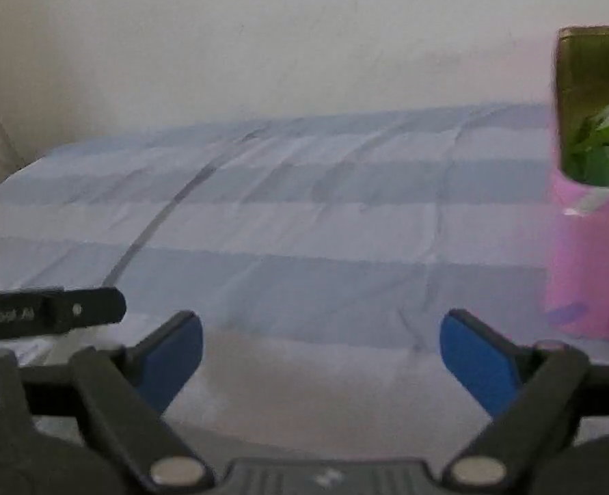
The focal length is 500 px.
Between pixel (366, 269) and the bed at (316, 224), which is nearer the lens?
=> pixel (366, 269)
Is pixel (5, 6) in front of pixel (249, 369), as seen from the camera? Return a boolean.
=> False
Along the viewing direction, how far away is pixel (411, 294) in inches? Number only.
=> 10.7
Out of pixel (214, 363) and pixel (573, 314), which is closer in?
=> pixel (573, 314)
